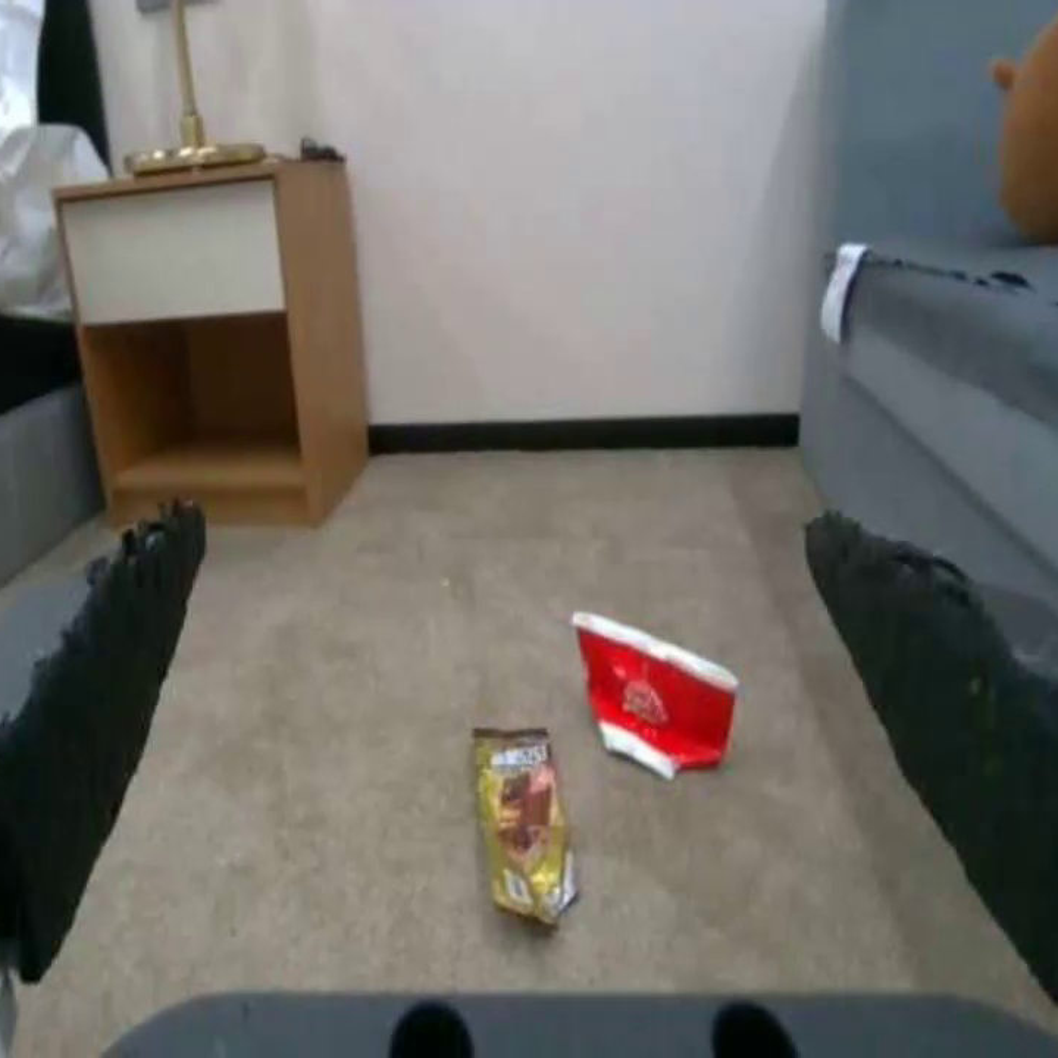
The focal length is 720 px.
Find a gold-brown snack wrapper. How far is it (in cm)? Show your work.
Pixel: (515, 769)
Endpoints: (482, 831), (565, 819)
Apparent size = sqrt((565 - 482)^2 + (831 - 819)^2) = 84 px
Real size: about 7.4 cm
Depth = focal length * real size / apparent size = 720 * 7.4 / 84 = 63.4 cm
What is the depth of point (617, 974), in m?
0.52
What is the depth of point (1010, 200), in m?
0.80
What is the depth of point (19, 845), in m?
0.07
